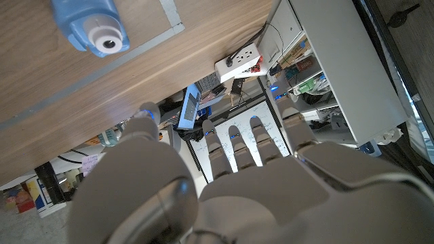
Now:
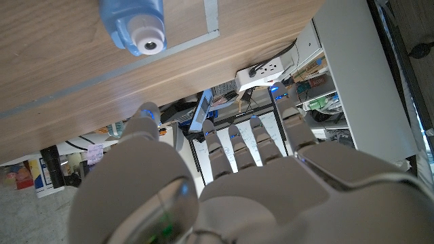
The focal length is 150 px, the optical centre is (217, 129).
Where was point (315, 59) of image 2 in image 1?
[299, 42]
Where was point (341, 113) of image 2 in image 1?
[330, 92]
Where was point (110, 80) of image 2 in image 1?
[86, 86]
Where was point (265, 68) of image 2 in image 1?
[241, 56]
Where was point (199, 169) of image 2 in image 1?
[199, 169]
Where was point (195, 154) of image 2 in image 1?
[194, 155]
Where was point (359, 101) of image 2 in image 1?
[345, 77]
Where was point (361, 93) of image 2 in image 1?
[347, 69]
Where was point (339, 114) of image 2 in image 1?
[329, 94]
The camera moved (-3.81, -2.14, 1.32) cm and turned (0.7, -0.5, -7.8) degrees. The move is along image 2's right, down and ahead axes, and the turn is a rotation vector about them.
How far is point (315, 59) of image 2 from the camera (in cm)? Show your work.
In image 1: (299, 42)
Lens distortion: small, but non-square pixels can throw off triangulation
Depth ≈ 136.4 cm
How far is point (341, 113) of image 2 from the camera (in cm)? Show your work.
In image 1: (330, 92)
Lens distortion: small
Corrected for the turn = (330, 92) rotated by (-0.7, 0.5, 7.8) degrees = (336, 110)
Disparity in x = 336 - 341 = -5 px, too small to triangulate
Depth ≈ 157.7 cm
